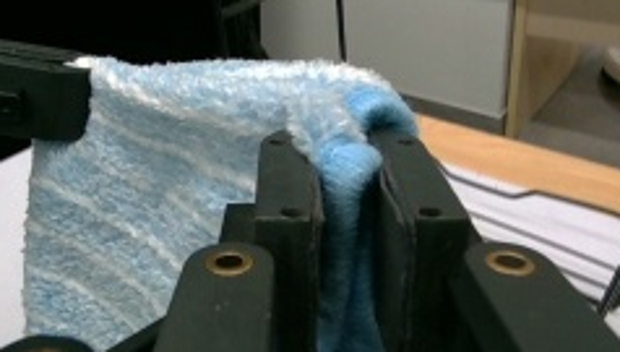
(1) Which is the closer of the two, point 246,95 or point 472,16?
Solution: Point 246,95
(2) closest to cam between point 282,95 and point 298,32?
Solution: Point 282,95
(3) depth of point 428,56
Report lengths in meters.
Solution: About 1.67m
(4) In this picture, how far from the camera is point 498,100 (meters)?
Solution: About 1.60m
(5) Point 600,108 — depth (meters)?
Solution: About 1.75m
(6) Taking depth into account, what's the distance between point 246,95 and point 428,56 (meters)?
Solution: About 1.62m
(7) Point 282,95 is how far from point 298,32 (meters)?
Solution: About 1.79m
